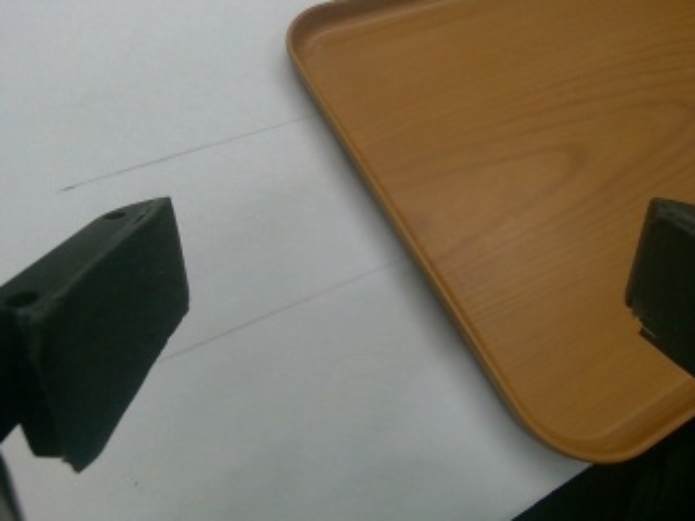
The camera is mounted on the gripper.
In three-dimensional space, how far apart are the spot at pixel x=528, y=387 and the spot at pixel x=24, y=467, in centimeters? approx. 18.5 centimeters
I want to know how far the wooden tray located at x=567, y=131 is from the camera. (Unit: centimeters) approx. 24.6 centimeters
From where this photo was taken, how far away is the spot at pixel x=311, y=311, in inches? approx. 7.8 inches
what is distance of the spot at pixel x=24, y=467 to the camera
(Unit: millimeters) approx. 167 millimeters
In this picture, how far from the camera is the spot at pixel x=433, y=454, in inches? approx. 6.9 inches
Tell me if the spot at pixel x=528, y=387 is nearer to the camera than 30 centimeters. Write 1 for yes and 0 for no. 1
